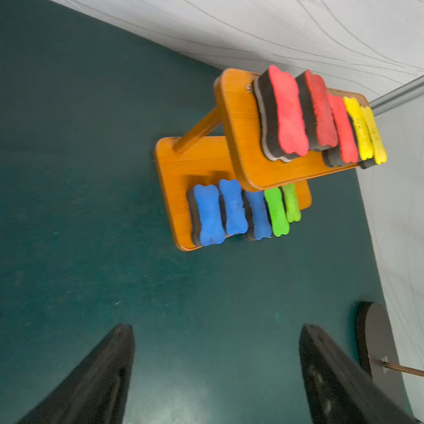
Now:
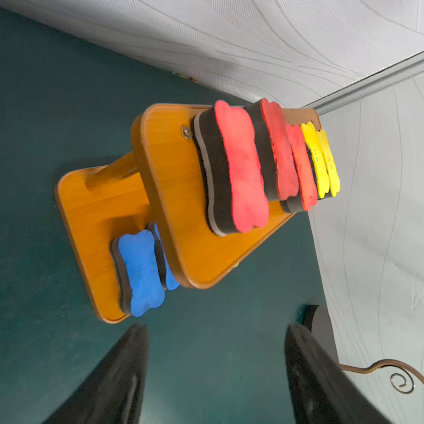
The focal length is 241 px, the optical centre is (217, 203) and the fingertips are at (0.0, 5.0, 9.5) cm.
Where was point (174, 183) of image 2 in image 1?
[241, 117]
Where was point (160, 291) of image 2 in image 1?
[221, 232]
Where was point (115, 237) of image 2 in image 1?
[191, 186]
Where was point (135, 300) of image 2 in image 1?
[203, 233]
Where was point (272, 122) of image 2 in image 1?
[314, 88]
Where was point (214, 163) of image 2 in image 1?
[267, 107]
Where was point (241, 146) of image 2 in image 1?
[287, 97]
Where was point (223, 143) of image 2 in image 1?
[274, 92]
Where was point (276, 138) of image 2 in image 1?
[317, 99]
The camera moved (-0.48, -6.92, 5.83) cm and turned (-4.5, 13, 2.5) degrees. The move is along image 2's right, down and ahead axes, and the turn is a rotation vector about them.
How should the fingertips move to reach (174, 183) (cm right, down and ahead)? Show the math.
Match in image 1: (241, 117)
Lens distortion: small, but non-square pixels can throw off triangulation
Depth by eye ≈ 12.4 cm
Right of the camera = (x - centre x) × depth / focal length = (174 - 217) × 12.4 / 241 = -2.2 cm
Down from the camera = (y - centre y) × depth / focal length = (183 - 203) × 12.4 / 241 = -1.0 cm
Offset = (right, down, depth) - fingertips = (-2.2, -1.0, 12.4) - (0.0, 5.0, 9.5) = (-2.2, -6.0, 2.9) cm
Would closing now pinch that exact spot? no
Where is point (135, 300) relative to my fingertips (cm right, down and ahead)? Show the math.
Match in image 1: (203, 233)
Lens distortion: small
With the camera's turn undone = (203, 233) rotated by (4.5, -13, -2.5) degrees = (148, 216)
Parallax in y = 216 - 300 = -84 px
Pixels from centre = 216 - 203 = 13 px
Depth = (focal length × move down - pixels from centre × move ahead) / parallax = (241 × (-6.92) - 13 × 5.83) / (-84) = (-1667.72 - 75.79) / (-84) = -1743.51 / (-84) = 20.8 cm
Right of the camera ≈ -7.1 cm
Down from the camera ≈ 7.8 cm
Offset = (right, down, depth) - fingertips = (-7.1, 7.8, 20.8) - (0.0, 5.0, 9.5) = (-7.1, 2.8, 11.3) cm
Would closing now pinch that exact spot? no
